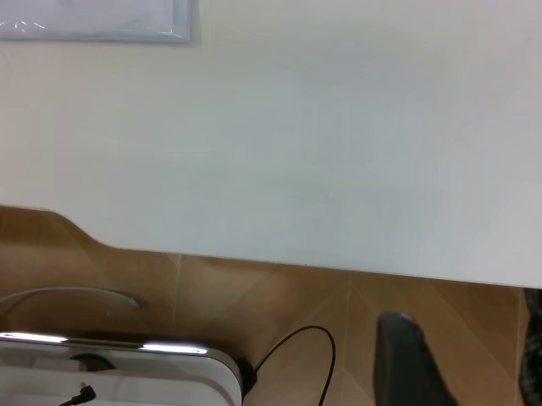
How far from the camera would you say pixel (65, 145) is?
42.0 centimetres

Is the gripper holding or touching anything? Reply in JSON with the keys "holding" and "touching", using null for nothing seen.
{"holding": null, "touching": null}

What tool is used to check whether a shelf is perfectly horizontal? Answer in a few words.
A spirit level

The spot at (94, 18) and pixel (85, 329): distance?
81.9 centimetres

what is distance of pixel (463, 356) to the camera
109.8 centimetres

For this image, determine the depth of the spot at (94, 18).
42.7 centimetres

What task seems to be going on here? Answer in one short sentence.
It isn't clear; the camera is just looking down over a mostly empty white surface, with no task plainly underway.

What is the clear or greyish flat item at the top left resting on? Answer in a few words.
On the white surface

